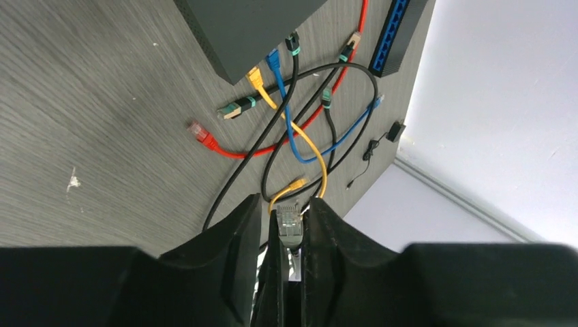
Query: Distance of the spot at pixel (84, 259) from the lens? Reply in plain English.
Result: Relative to the camera, the spot at pixel (84, 259) sits at a depth of 0.033 m.
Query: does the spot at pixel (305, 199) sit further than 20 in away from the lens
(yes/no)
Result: Yes.
